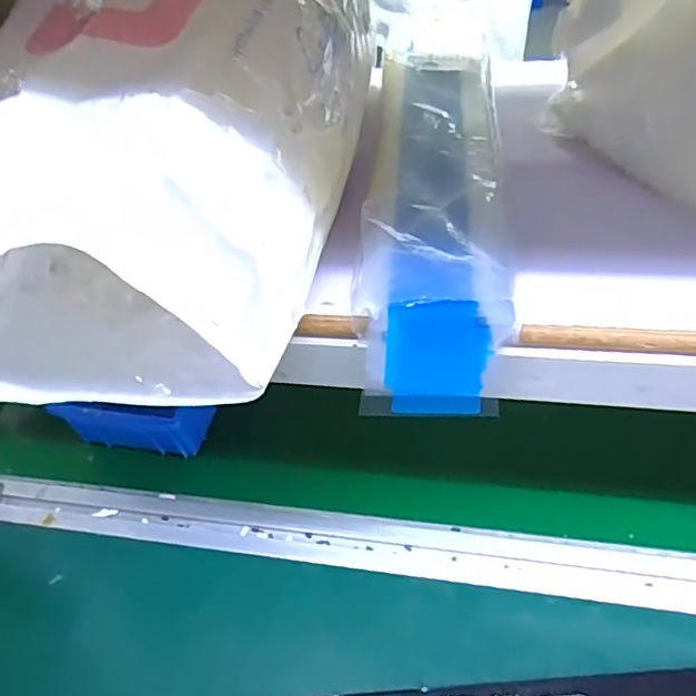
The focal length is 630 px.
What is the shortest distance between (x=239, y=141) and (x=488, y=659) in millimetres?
371

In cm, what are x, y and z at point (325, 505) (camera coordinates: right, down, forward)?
(-2.3, 16.1, 64.6)

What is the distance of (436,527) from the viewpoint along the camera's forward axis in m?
0.507

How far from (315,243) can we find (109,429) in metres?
0.324

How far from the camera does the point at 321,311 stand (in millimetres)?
357

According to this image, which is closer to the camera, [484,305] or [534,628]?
[484,305]

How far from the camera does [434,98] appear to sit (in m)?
0.444

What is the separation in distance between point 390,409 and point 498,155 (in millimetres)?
191

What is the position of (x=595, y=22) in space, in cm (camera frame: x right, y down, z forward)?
(16.2, -21.3, 41.5)

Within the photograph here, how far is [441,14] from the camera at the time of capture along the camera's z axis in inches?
42.68

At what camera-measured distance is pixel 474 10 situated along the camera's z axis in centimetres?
107.5

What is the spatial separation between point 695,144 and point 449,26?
857 millimetres

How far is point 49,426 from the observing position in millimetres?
669

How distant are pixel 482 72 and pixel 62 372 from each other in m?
0.357

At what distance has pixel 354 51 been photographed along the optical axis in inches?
15.21

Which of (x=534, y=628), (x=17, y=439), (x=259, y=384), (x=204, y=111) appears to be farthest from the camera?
(x=17, y=439)

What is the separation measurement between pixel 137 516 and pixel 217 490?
9.6 centimetres

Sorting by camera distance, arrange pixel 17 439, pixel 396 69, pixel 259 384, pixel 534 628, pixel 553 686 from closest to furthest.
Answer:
pixel 259 384, pixel 553 686, pixel 534 628, pixel 396 69, pixel 17 439

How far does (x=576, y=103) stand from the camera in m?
0.412

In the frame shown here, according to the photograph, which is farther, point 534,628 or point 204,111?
point 534,628

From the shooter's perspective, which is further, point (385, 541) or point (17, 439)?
point (17, 439)

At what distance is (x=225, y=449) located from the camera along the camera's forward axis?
0.624 metres

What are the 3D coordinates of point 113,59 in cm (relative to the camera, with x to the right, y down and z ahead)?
(-10.0, -12.4, 27.5)
